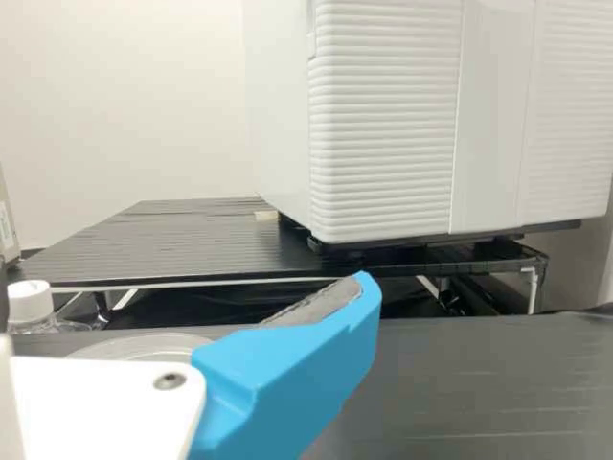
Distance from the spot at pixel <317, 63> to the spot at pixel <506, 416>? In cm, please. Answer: It's about 28.5 centimeters.
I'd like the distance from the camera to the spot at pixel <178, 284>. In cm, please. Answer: It's 45.1 centimeters away.
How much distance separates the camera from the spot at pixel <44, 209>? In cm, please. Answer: I'd say 102.9 centimeters.
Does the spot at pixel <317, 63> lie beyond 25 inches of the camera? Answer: No
